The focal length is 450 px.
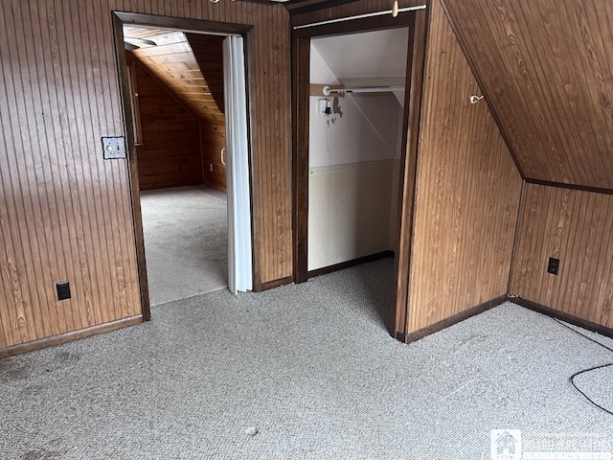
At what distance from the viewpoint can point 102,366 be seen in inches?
92.7

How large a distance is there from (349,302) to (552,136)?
1.59m

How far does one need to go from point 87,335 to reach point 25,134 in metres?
1.16

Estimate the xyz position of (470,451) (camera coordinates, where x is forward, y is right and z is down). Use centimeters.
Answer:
(181, 65, 88)

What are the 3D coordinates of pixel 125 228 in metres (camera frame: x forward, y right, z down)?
(2.64, -1.05, -0.01)

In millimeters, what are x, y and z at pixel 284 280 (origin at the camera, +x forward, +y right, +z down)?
(3395, -161, 376)

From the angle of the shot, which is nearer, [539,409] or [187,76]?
[539,409]

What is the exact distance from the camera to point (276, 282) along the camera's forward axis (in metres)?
3.35

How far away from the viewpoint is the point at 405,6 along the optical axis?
2195mm

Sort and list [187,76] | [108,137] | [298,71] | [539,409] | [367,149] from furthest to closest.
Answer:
1. [187,76]
2. [367,149]
3. [298,71]
4. [108,137]
5. [539,409]

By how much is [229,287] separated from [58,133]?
1.51 m

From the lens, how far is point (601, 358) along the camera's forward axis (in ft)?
8.03

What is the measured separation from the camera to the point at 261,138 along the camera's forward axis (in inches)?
119

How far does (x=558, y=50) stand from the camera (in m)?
1.93

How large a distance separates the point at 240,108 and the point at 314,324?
1.46m

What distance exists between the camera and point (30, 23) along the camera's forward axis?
2.17 metres

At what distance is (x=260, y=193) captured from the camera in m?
3.11

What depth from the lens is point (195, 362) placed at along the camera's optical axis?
2395mm

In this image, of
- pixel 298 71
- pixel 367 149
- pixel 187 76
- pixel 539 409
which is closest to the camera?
pixel 539 409

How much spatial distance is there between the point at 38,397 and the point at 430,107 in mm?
2339

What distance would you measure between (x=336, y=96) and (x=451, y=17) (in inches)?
49.1

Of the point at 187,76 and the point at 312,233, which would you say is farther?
the point at 187,76

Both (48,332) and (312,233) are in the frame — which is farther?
(312,233)
